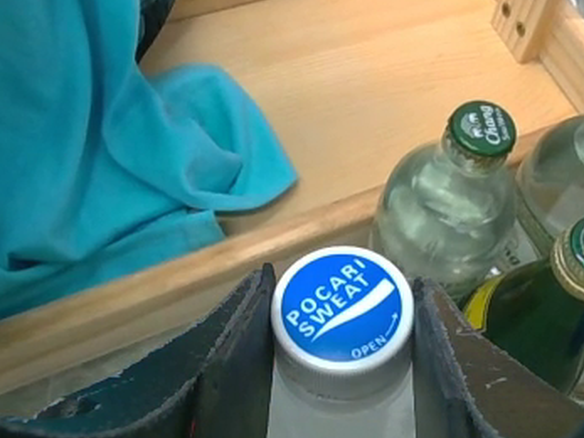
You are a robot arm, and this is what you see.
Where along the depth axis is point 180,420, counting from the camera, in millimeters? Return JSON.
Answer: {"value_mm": 76}
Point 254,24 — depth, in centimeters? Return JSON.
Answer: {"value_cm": 49.2}
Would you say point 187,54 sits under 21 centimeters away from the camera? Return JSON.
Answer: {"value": false}
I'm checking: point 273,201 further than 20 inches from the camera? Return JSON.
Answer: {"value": false}
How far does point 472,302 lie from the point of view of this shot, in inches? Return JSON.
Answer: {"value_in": 11.2}
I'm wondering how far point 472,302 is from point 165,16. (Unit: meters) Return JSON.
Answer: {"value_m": 0.298}
